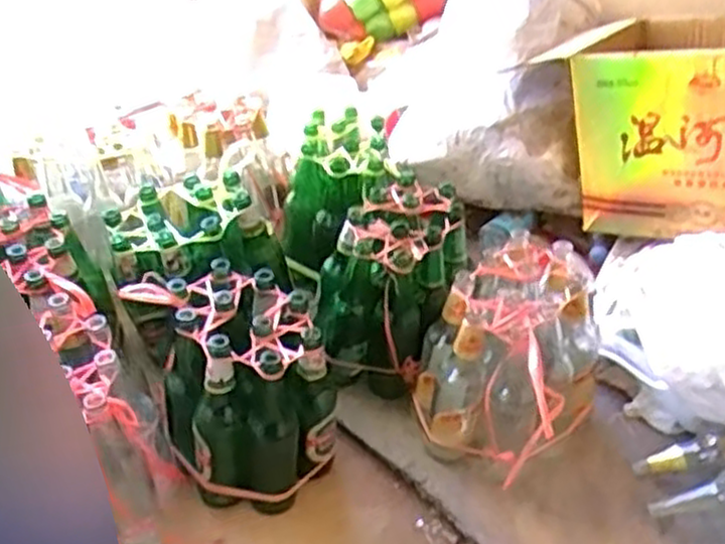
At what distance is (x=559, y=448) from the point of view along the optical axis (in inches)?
43.96

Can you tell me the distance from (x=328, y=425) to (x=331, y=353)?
0.14 meters

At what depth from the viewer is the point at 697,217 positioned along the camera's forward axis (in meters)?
1.20

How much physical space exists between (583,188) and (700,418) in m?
0.42

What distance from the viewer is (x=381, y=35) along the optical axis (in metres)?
1.81

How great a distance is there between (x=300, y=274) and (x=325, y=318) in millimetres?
200

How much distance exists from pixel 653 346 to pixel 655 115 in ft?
1.15

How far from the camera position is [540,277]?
1.06 m

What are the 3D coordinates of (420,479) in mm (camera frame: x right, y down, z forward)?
(78, 281, 1061)

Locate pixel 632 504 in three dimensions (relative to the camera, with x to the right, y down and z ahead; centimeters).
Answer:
(36.3, 31.2, 105.3)

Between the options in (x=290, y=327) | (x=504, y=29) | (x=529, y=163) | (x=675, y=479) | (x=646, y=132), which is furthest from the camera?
(x=504, y=29)

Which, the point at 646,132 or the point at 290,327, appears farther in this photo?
the point at 646,132

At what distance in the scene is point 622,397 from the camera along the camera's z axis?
1.21 meters

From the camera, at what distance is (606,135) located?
125.1 centimetres

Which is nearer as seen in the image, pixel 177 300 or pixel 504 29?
pixel 177 300

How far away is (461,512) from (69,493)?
855mm

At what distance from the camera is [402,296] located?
106.6 cm

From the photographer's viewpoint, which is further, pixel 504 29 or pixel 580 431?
pixel 504 29

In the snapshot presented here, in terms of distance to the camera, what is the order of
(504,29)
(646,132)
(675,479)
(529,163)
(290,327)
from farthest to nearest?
1. (504,29)
2. (529,163)
3. (646,132)
4. (675,479)
5. (290,327)

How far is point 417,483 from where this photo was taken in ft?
3.48

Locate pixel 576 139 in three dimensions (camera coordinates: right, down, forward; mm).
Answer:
(354, -219, 1301)

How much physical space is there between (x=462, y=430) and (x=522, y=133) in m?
0.56

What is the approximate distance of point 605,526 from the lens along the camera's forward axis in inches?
40.28
